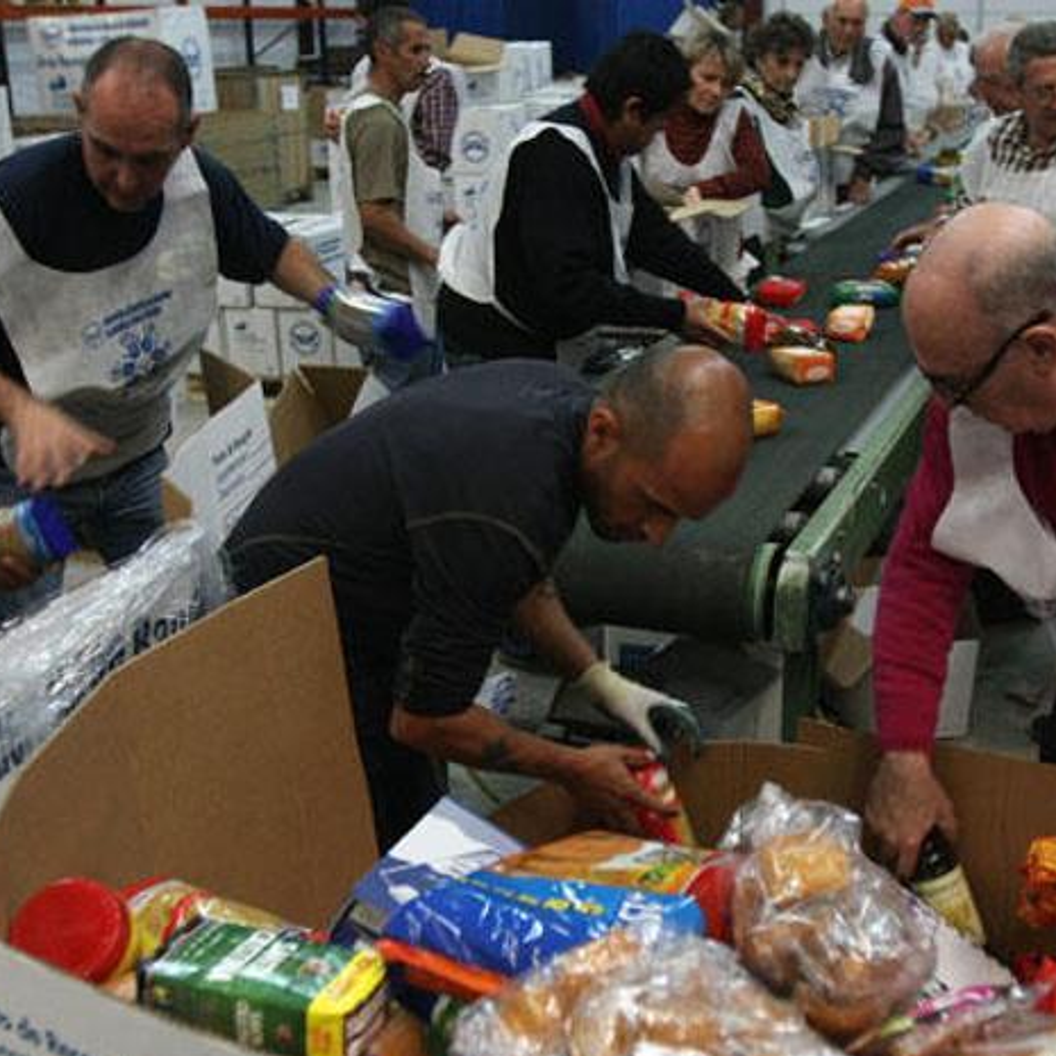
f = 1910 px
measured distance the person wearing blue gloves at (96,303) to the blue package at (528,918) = 5.4 ft.
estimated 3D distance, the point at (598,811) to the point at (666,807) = 0.3 ft.
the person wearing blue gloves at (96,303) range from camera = 9.2 ft.
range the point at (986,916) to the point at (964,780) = 0.5 ft.
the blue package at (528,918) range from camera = 4.9 ft.
